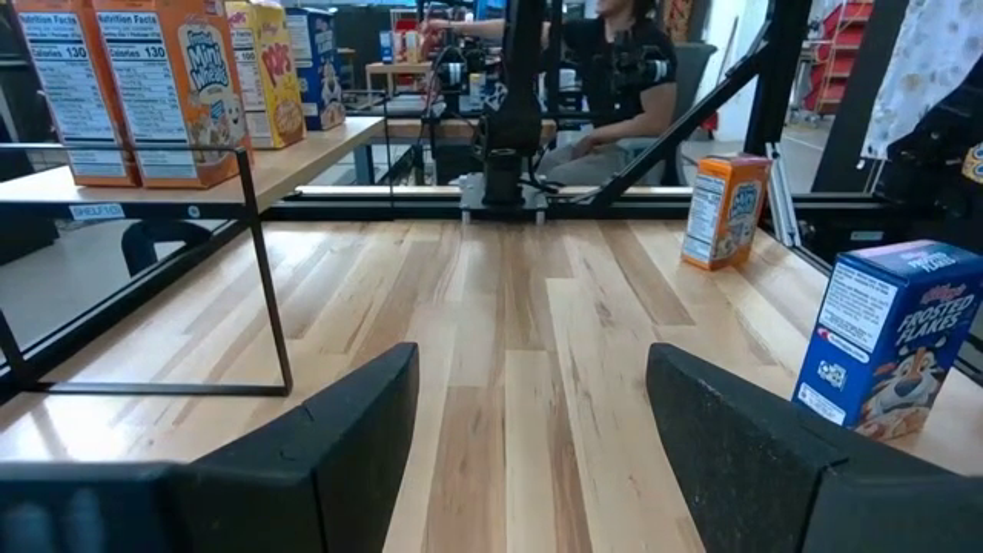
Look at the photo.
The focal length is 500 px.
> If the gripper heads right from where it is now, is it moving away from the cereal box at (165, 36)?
Yes.
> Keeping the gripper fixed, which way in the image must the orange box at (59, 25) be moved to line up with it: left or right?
Right.
